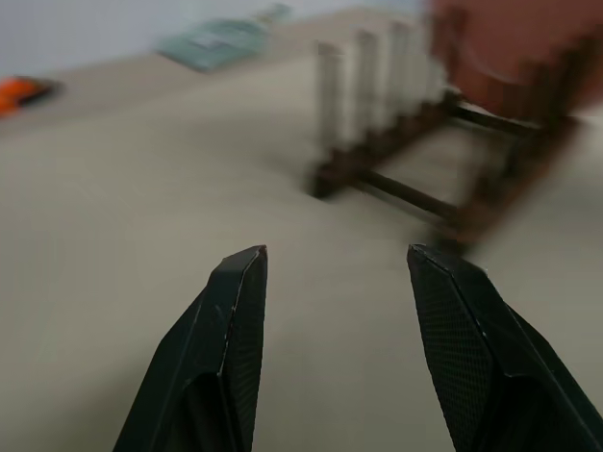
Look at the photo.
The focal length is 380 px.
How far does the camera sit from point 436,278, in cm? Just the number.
8.4
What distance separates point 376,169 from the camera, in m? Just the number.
0.292
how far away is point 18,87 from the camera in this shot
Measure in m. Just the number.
0.422
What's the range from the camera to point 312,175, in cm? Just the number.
26.8
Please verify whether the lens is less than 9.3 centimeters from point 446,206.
No
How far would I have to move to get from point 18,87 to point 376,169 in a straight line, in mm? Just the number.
412
